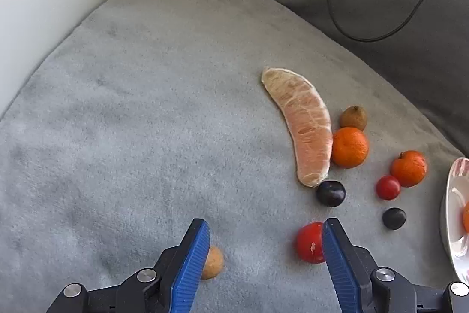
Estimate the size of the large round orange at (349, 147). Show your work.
Real span ≈ 3.6 cm
Edge pixels: (348, 167), (352, 127)
Apparent span = sqrt((352 - 348)^2 + (167 - 127)^2) = 40 px
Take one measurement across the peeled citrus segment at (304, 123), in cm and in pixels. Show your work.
Real span ≈ 10.1 cm
Edge pixels: (284, 69), (325, 178)
Apparent span = sqrt((325 - 284)^2 + (178 - 69)^2) = 116 px
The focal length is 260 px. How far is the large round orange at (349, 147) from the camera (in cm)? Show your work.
Distance from the camera = focal length * real span / apparent span = 260 * 3.6 / 40 = 23.4 cm
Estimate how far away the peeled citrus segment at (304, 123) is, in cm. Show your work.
Distance from the camera = focal length * real span / apparent span = 260 * 10.1 / 116 = 22.6 cm
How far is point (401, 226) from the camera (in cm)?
24.9
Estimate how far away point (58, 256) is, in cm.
12.7
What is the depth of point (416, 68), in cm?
30.2
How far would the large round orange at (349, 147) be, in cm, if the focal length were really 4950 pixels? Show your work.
Distance from the camera = focal length * real span / apparent span = 4950 * 3.6 / 40 = 445.5 cm
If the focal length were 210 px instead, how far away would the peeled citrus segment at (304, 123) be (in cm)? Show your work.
Distance from the camera = focal length * real span / apparent span = 210 * 10.1 / 116 = 18.3 cm
